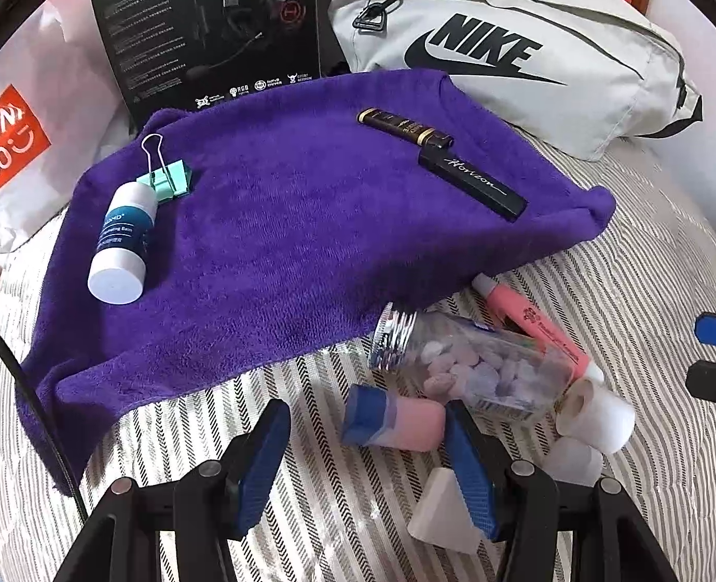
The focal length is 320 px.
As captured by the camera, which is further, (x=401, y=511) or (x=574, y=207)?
(x=574, y=207)

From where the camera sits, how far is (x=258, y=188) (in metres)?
0.200

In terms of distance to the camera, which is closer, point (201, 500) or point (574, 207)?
point (201, 500)

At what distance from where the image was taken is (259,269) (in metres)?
0.165

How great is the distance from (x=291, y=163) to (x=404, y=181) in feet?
0.266

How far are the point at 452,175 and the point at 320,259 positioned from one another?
0.340 feet

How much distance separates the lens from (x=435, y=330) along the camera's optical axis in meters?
0.115

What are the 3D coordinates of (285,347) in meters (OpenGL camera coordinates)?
(-0.031, -0.024, -0.132)

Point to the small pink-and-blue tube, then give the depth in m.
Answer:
(392,422), 0.098 m

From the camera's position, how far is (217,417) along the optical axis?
5.06 inches

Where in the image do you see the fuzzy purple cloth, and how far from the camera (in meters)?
[288,234], 0.177 meters

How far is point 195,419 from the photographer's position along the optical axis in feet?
0.421

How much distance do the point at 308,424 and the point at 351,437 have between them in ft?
0.108

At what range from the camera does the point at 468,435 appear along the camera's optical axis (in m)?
0.086

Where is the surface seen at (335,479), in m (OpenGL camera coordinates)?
(-0.010, -0.078, -0.115)

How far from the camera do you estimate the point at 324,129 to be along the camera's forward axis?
0.780 ft

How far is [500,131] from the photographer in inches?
7.69

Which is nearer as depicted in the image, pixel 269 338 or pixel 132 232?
pixel 269 338

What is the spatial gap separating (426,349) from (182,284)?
0.136 metres
